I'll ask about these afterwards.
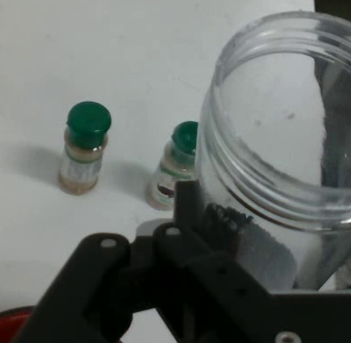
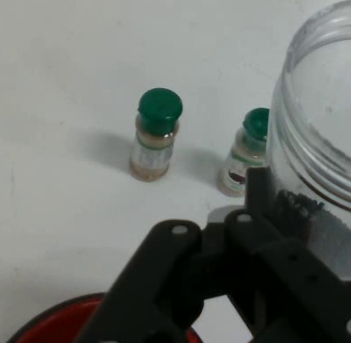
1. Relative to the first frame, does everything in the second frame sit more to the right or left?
right
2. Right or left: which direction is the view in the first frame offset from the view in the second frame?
right
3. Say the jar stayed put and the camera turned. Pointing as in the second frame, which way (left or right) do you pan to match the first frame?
right
